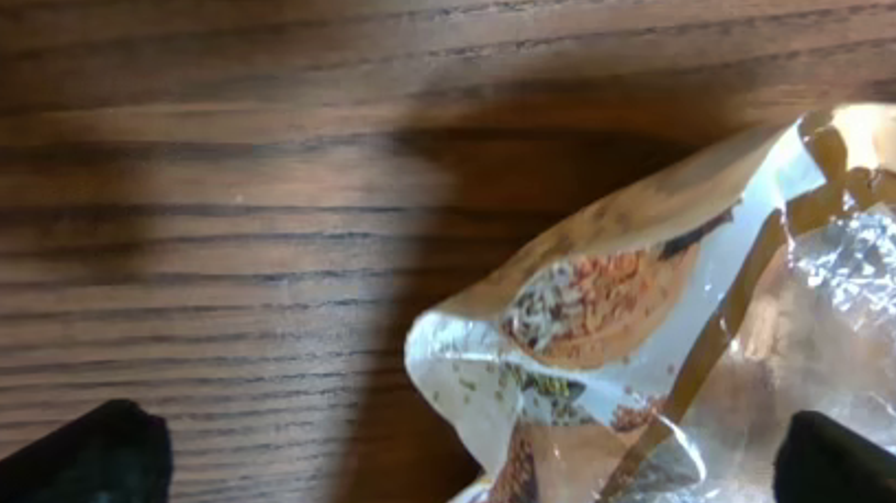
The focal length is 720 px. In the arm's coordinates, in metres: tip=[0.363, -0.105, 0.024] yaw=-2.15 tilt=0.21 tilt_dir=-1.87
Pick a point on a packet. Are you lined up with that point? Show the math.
Packet: at (875, 273)
Where the gripper would land: (423, 311)
Gap right in the picture ≈ 0.070 m
Gap up in the picture ≈ 0.012 m
Picture right, in the arm's axes = (cos(yaw), sin(yaw)) = (cos(-2.15), sin(-2.15)) = (-0.547, -0.837)
Picture up, in the arm's axes = (-sin(yaw), cos(yaw)) = (0.837, -0.547)
Move = gap right × picture right + gap up × picture up = 0.070 × (-0.547, -0.837) + 0.012 × (0.837, -0.547) = (-0.028, -0.065) m
Goal = tip + move = (0.363, -0.105) + (-0.028, -0.065) = (0.335, -0.170) m
Length of the move = √((-0.028)² + (-0.065)²) = 0.071 m
Lined up (within 0.02 m)? 0.071 ≥ 0.02, so no
